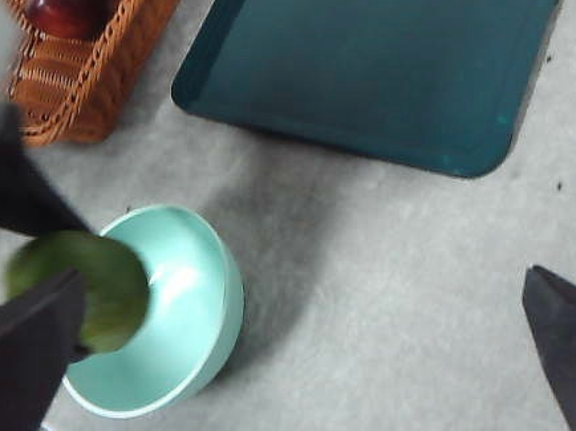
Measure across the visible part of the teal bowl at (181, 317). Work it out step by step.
Physical size ≈ 11.7 cm
Opposite edges: (136, 417), (188, 210)
Size in the image = √((188 - 136)² + (417 - 210)²) = 213 px
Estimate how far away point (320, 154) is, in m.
0.407
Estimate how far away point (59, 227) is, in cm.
28.3
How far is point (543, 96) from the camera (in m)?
0.362
